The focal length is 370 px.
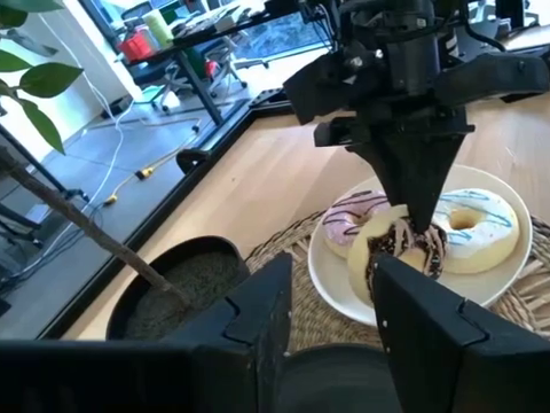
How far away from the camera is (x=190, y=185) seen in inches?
26.12

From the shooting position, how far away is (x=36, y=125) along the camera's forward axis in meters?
0.238

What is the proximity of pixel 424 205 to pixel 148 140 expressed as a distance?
4102mm

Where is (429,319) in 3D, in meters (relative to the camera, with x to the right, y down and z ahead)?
(0.030, 0.022, 0.069)

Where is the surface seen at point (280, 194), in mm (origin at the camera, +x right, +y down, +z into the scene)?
(8, -17, 526)

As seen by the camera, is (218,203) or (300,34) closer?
(218,203)

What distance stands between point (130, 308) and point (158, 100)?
16.698 feet

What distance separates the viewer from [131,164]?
12.145 feet

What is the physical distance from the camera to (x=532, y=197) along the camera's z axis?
33.4 centimetres

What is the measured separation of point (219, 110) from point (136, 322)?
343.8 cm

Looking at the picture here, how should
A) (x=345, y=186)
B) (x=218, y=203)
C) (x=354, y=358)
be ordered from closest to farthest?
(x=354, y=358) → (x=345, y=186) → (x=218, y=203)

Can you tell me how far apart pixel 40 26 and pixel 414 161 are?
527.5cm

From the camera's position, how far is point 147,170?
339.1 centimetres

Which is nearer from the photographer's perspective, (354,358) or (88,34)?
(354,358)

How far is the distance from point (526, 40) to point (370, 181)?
14.85 inches

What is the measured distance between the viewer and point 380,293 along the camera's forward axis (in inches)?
3.96

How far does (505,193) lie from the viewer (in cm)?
31.1

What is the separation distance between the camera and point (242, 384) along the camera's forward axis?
0.043 m

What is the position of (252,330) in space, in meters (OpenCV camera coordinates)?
(-0.004, 0.021, 0.063)

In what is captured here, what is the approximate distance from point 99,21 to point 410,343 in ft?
17.706

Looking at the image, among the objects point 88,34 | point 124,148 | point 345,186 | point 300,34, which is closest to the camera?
point 345,186

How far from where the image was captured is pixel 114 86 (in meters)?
5.310

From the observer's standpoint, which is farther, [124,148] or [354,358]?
[124,148]
